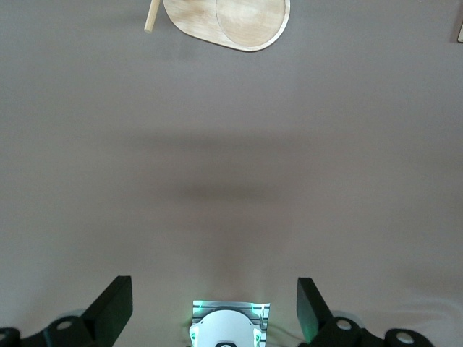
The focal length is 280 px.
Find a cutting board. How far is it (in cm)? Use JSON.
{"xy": [247, 25], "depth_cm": 48.1}
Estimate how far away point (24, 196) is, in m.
0.591
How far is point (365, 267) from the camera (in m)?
0.673
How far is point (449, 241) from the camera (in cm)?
65.2
